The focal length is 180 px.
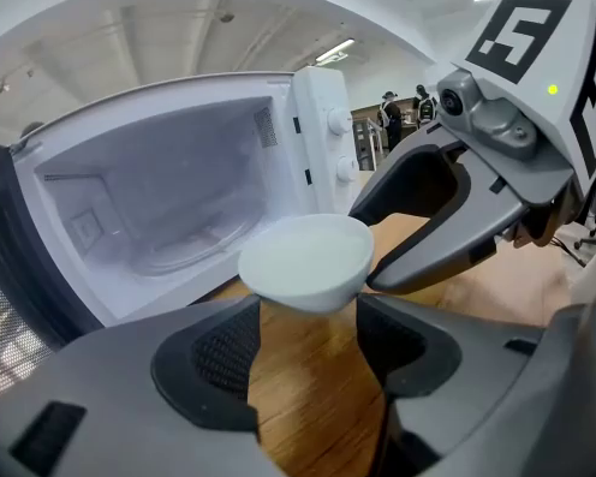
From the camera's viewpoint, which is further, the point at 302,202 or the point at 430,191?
the point at 302,202

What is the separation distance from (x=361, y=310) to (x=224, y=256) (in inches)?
7.41

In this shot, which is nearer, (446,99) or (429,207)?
(446,99)

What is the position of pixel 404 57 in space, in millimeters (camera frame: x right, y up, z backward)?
(2336, 3933, -2398)

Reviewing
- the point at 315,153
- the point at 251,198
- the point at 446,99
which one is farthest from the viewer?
the point at 251,198

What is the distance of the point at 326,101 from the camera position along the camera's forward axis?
20.7 centimetres

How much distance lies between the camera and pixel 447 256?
0.235 feet

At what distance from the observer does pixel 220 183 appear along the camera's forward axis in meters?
0.434

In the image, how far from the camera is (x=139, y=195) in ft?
1.062

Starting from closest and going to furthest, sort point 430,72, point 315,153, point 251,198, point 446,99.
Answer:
point 446,99 < point 315,153 < point 251,198 < point 430,72

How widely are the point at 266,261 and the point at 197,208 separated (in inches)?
15.49

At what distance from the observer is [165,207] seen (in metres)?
0.374

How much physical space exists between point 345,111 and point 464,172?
21.5 centimetres

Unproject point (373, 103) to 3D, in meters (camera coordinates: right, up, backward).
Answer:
(1.873, 3.333, -3.541)

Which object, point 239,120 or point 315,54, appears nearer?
point 239,120

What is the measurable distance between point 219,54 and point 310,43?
6.771 feet

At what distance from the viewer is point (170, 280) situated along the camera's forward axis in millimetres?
204

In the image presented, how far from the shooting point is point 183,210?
15.96 inches

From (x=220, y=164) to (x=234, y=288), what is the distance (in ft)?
1.063

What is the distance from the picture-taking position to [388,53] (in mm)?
2539

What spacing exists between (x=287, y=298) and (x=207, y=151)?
430mm

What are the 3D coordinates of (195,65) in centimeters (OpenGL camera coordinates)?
(-234.2, 363.8, -258.7)

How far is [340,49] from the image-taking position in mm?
2710
